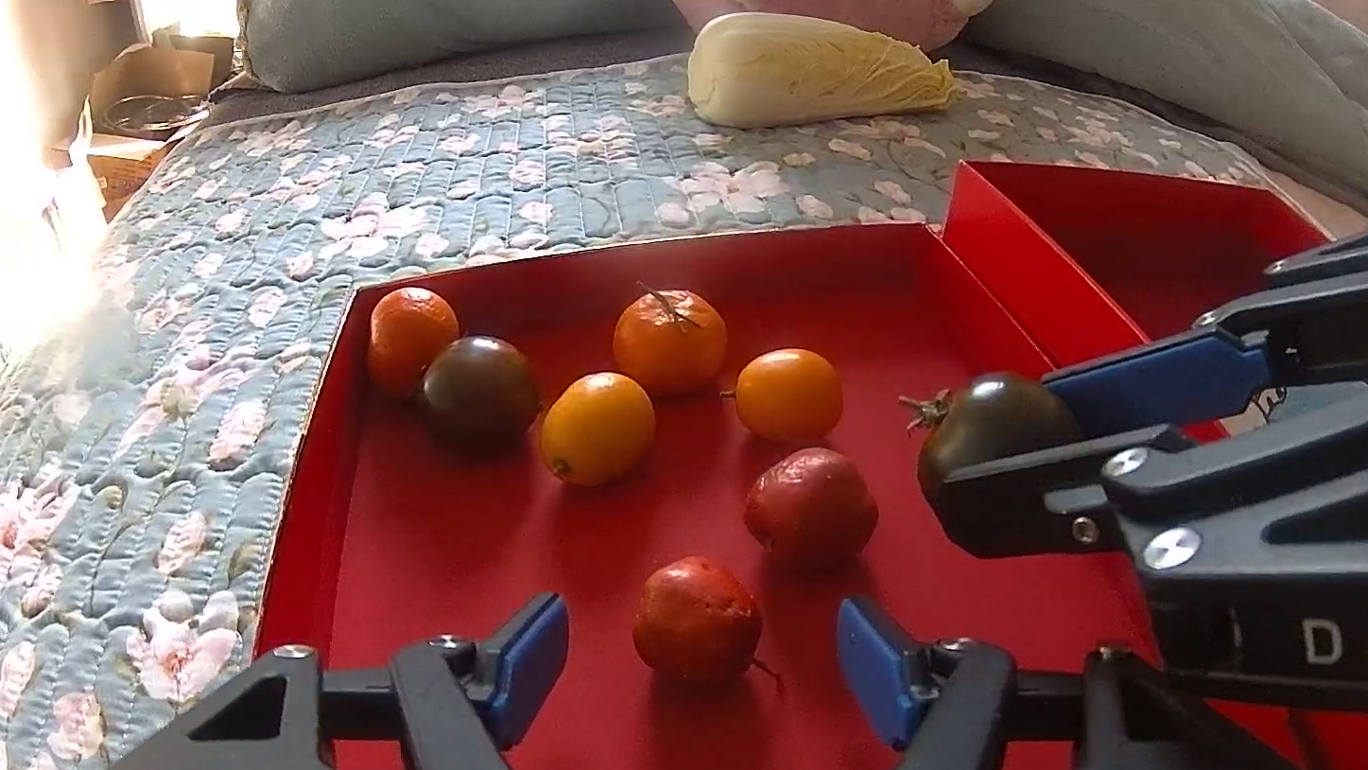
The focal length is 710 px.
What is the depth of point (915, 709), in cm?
9.6
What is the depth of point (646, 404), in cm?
22.0
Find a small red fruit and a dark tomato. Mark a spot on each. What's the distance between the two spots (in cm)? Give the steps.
Small red fruit: pixel (810, 509), depth ≈ 18.3 cm
Dark tomato: pixel (479, 402), depth ≈ 21.5 cm
Offset across the image ≈ 10.3 cm
Depth offset = 21.5 − 18.3 = 3.2 cm
Straight-line distance = √(offset across the image² + depth offset²) = √(10.3² + 3.2²) = 10.8 cm
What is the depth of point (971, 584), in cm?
19.5
